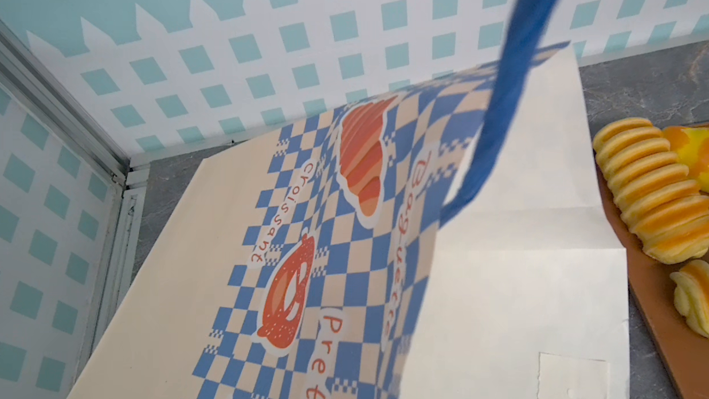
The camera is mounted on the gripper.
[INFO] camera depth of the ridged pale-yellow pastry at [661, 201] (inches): 13.9
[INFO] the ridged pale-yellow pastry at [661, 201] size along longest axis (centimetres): 14.4
